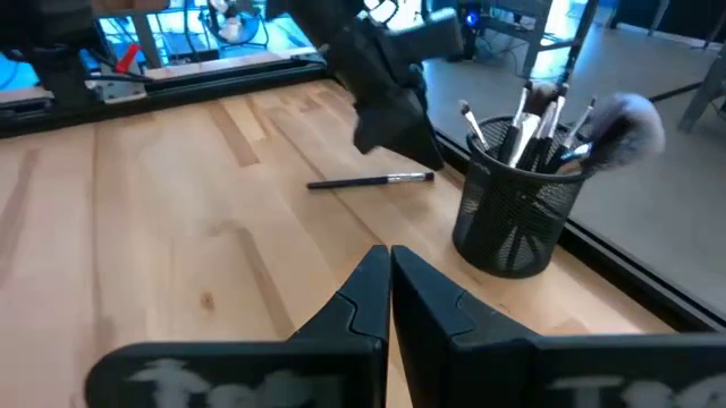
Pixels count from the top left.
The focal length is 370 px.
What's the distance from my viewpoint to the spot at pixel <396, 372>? approximately 0.227 metres
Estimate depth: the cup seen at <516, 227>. approximately 0.262 metres
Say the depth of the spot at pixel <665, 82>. approximately 2.903 metres
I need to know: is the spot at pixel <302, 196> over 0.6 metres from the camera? no
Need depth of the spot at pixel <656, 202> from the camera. approximately 1.706 metres
